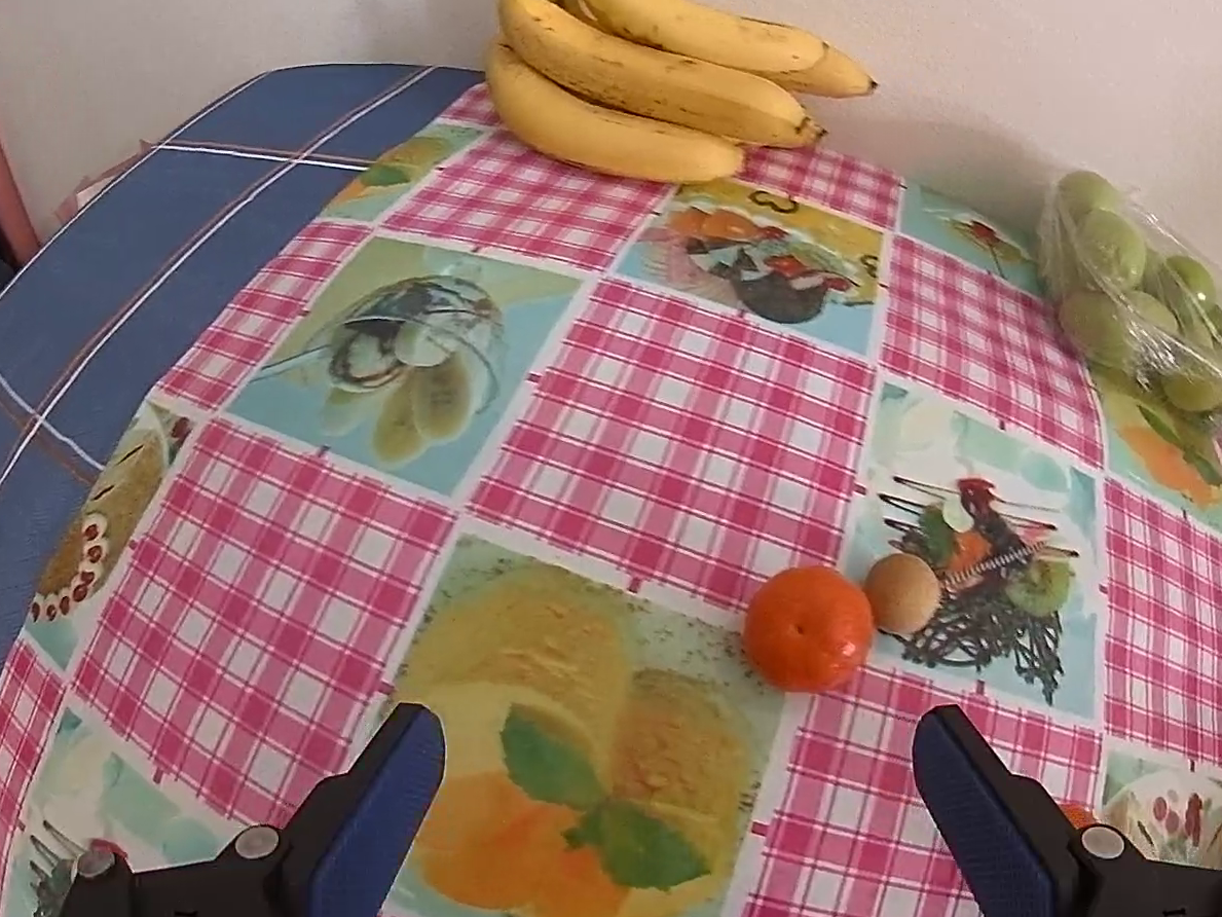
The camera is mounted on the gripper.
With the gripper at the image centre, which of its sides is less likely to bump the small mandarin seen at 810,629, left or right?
Left
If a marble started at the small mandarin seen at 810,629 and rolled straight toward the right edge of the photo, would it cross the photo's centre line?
No
